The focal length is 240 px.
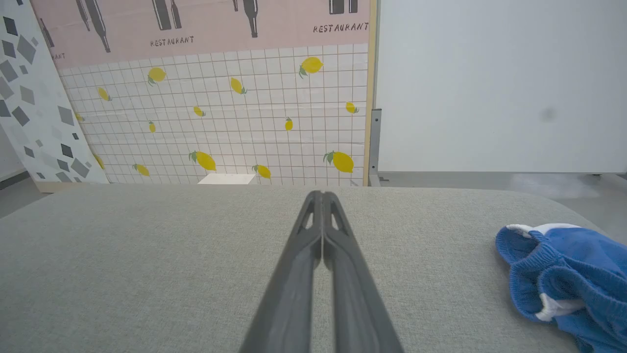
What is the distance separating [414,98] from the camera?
36.29 inches

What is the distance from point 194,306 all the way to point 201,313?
0.042 ft

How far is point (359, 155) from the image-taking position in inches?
35.57

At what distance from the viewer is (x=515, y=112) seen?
2.923 feet

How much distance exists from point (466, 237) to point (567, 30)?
3.195ft

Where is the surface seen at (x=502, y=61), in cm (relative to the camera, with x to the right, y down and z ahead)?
(66.2, -39.8, 82.4)

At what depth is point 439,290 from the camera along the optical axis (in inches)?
9.26

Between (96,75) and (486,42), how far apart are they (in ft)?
4.768

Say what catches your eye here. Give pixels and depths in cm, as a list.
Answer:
- shorts (564, 274): 18.7 cm

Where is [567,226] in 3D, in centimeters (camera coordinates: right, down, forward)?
(29.2, 5.9, 26.6)

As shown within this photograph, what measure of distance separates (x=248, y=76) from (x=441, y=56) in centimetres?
68.2

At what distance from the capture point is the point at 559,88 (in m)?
0.834

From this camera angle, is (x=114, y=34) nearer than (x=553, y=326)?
No

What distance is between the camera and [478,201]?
1.252ft

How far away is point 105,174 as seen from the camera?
1150 millimetres

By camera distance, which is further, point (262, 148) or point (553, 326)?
point (262, 148)

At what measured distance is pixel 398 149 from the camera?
3.353 feet

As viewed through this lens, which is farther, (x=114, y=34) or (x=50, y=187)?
(x=50, y=187)
